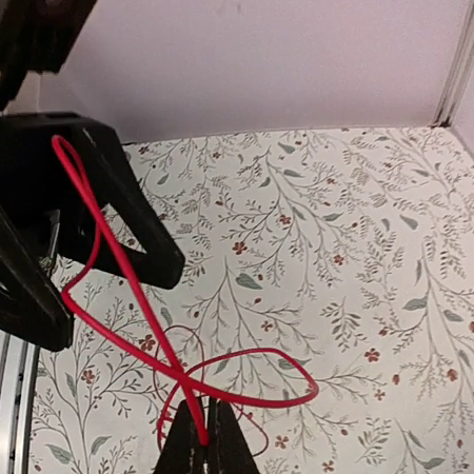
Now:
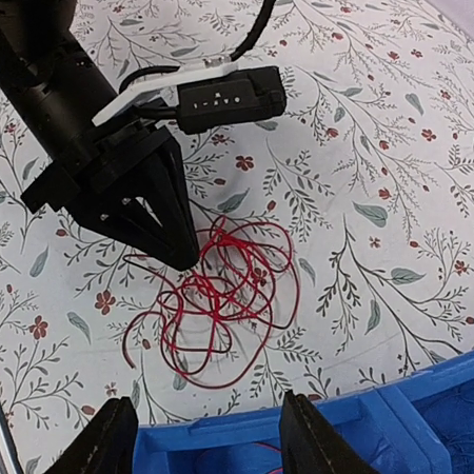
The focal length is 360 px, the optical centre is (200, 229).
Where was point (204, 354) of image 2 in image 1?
out of view
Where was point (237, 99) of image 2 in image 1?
moved
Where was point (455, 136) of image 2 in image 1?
out of view
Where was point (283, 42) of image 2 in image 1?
[396, 379]
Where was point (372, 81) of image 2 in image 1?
[458, 449]
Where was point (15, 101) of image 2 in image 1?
moved
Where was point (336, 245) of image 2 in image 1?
out of view
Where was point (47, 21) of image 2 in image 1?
moved
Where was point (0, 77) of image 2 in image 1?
moved
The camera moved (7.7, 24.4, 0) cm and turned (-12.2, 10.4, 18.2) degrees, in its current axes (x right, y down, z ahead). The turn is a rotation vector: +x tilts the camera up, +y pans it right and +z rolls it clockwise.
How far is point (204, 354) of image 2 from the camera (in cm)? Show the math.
Match in image 1: out of view, so can't triangulate
Depth by eye ≈ 25.2 cm
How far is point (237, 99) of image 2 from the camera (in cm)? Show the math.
Match in image 1: it moved, so can't triangulate
Depth by eye ≈ 15.7 cm
